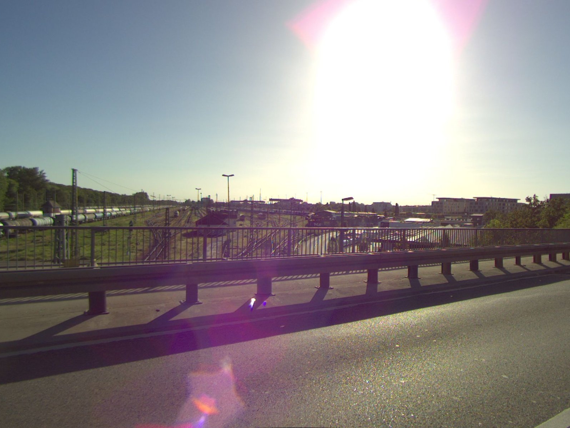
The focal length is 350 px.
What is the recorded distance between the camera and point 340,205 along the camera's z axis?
2421 centimetres

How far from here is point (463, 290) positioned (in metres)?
7.31

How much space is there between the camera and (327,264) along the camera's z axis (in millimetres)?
6717

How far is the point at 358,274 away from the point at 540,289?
3987 millimetres

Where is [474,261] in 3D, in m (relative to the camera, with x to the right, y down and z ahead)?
(5.36, 1.28, 9.66)

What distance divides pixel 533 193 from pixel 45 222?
241 ft

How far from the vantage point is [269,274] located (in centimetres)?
624

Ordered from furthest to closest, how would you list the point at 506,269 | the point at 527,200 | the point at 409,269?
the point at 527,200
the point at 506,269
the point at 409,269

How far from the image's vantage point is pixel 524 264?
10738 mm

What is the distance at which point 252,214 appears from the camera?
60663 millimetres

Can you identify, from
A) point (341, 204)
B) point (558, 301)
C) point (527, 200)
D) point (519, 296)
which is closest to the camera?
point (558, 301)

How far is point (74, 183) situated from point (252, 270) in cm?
5625

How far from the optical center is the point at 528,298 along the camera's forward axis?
660 cm

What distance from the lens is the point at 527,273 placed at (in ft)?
31.4

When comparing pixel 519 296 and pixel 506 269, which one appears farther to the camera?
pixel 506 269

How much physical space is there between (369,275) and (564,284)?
15.6 ft

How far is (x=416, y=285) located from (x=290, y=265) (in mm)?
3000

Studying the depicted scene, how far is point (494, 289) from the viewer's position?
295 inches

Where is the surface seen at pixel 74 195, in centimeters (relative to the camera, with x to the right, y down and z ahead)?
(-3091, -255, 5303)

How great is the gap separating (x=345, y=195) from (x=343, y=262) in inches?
694

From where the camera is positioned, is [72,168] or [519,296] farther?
[72,168]

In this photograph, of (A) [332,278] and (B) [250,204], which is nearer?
(A) [332,278]

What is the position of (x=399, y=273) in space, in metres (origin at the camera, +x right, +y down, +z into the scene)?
(2.82, 1.40, 8.51)
